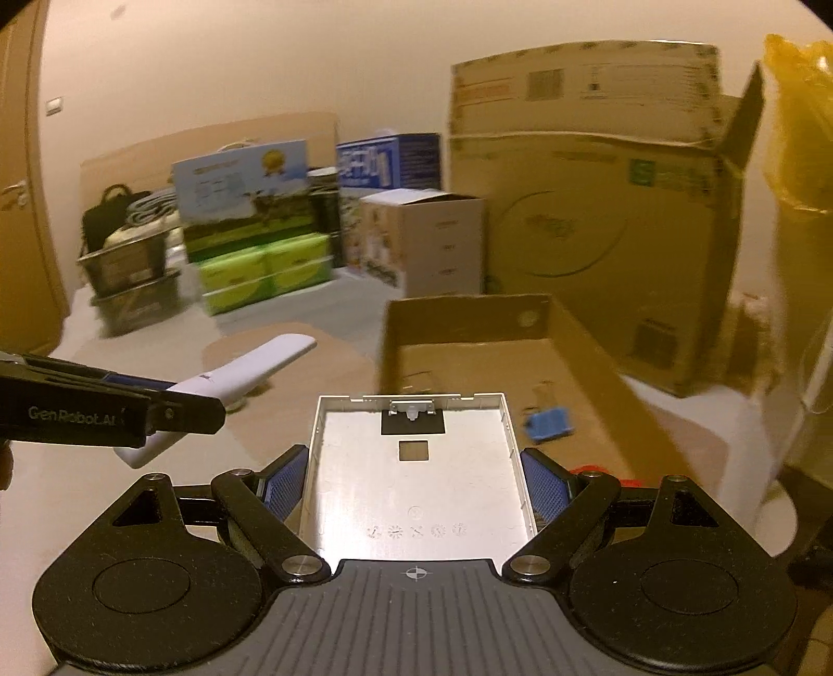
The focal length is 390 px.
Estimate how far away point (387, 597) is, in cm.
5.1
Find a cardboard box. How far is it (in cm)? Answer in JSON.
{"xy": [420, 238], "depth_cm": 48.2}
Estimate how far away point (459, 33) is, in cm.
105.5
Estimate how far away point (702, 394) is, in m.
0.372
